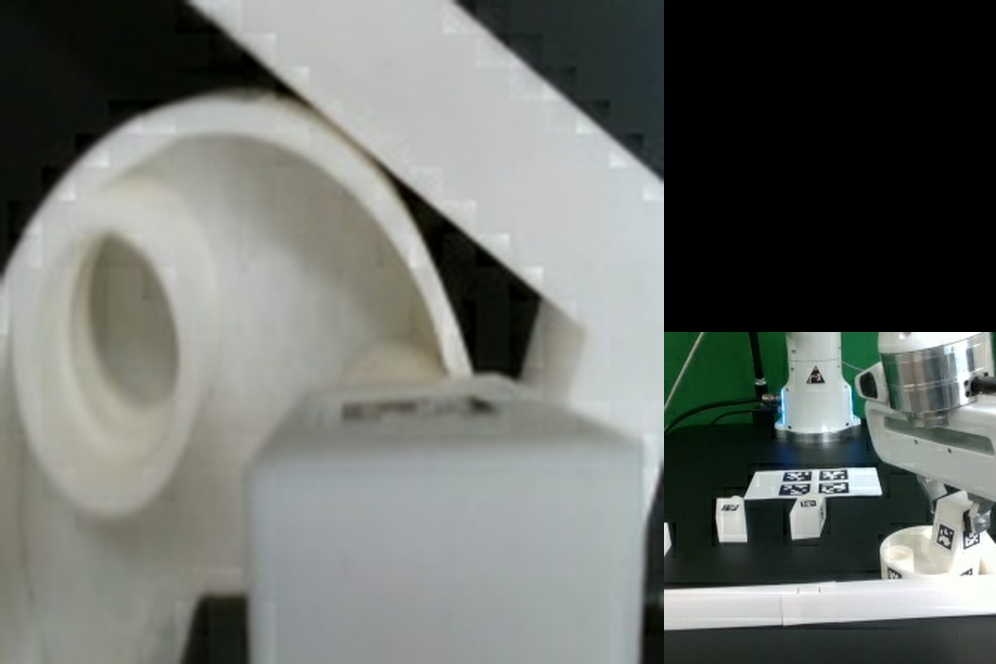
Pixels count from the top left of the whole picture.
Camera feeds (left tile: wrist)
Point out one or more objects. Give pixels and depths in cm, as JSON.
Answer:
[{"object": "leg", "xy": [445, 586], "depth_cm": 6.4}, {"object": "seat disc", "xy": [202, 357], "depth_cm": 14.2}]

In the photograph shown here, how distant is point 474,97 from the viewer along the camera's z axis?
0.122 meters

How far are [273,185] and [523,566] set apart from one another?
0.089 meters

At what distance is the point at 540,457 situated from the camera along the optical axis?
0.207ft

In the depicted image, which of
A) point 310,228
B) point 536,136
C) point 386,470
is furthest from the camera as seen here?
point 310,228

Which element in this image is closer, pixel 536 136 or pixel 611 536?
pixel 611 536

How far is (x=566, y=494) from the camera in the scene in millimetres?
63

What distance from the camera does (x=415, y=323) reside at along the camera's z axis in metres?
0.139

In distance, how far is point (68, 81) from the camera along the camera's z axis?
0.500 feet

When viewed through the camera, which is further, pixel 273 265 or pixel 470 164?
pixel 273 265

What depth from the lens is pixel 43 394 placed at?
137mm

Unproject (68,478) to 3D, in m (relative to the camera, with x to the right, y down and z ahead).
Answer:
(-0.052, 0.016, 0.138)

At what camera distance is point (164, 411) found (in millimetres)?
145

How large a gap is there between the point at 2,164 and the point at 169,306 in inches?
1.69

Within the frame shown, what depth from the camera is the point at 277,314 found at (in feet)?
0.480

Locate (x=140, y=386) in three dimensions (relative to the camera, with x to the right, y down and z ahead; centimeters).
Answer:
(-4.2, 0.7, 15.0)

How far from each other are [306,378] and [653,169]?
0.086m
